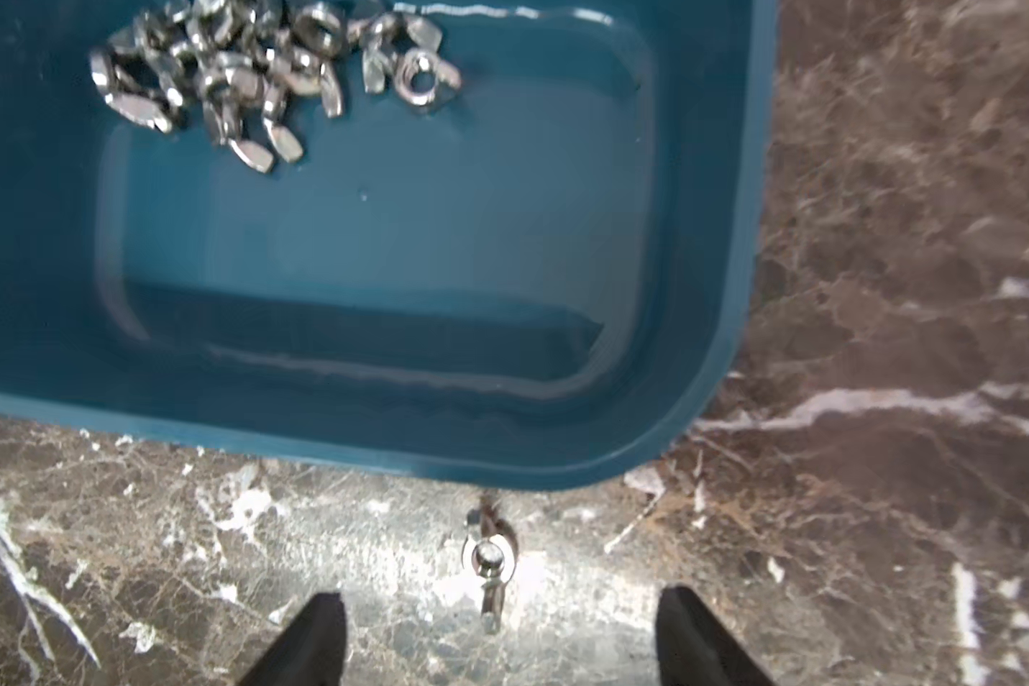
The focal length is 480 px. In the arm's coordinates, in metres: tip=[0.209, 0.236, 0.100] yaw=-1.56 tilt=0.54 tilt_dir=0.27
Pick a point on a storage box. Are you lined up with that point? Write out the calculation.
Storage box: pixel (725, 288)
Going straight down, the gripper lands at: (529, 505)
Offset right in the image ≈ 0.050 m
Offset up in the image ≈ 0.064 m
Image right, in the arm's axes = (cos(yaw), sin(yaw)) = (cos(-1.56), sin(-1.56)) = (0.011, -1.000)
Image up, in the arm's axes = (-sin(yaw), cos(yaw)) = (1.000, 0.011)
Move = offset right · image right + offset up · image up = 0.050 · (0.011, -1.000) + 0.064 · (1.000, 0.011) = (0.065, -0.049) m
New position = tip + move = (0.209, 0.236) + (0.065, -0.049) = (0.274, 0.187) m
Distance to move = √(0.065² + (-0.049)²) = 0.081 m
Lined up (within 0.02 m)? 0.081 ≥ 0.02, so no
